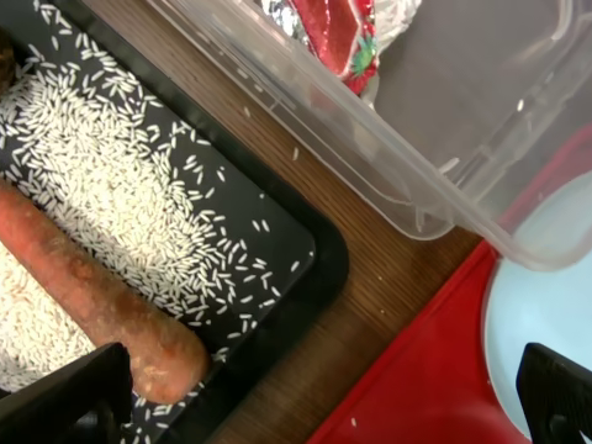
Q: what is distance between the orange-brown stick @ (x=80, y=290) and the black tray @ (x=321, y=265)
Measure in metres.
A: approximately 0.118 m
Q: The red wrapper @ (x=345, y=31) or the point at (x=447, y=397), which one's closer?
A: the red wrapper @ (x=345, y=31)
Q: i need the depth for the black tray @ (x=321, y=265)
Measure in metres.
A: approximately 0.224 m
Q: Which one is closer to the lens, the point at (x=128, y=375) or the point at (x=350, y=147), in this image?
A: the point at (x=128, y=375)
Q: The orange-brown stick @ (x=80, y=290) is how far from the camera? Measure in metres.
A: approximately 0.192 m
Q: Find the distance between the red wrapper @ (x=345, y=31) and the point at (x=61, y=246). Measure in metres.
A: approximately 0.165 m
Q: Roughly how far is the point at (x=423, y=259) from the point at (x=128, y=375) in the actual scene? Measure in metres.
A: approximately 0.177 m
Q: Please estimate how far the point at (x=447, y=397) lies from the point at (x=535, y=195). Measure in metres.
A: approximately 0.134 m
